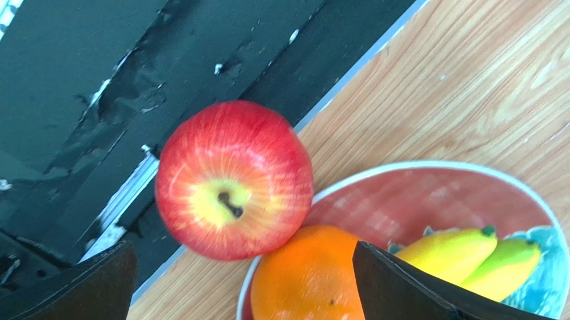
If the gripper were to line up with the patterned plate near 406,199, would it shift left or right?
right
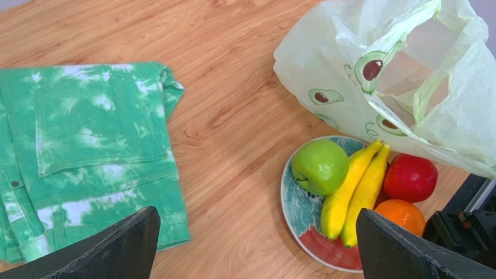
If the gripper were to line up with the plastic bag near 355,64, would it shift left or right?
right
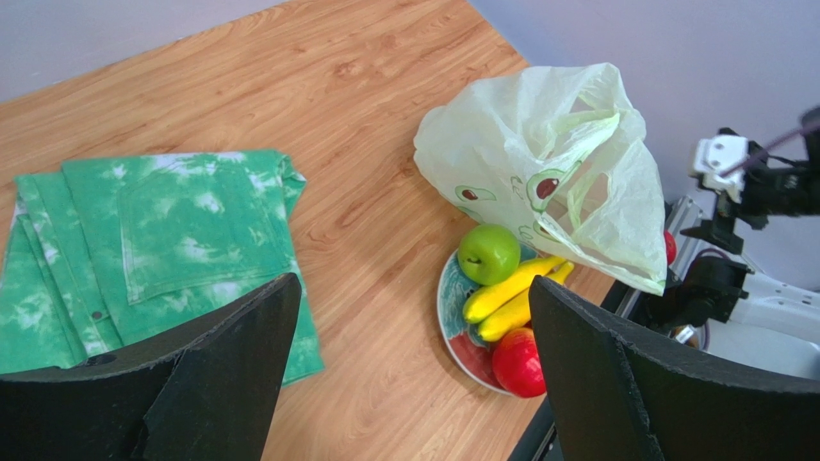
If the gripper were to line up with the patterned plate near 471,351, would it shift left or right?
right
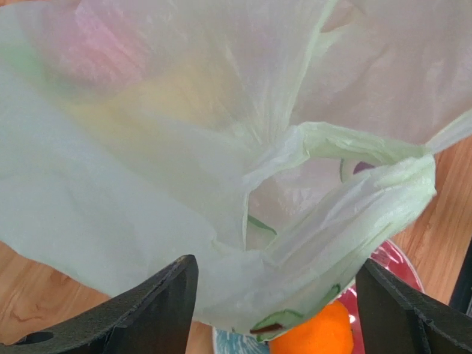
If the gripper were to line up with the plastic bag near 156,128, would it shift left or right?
left
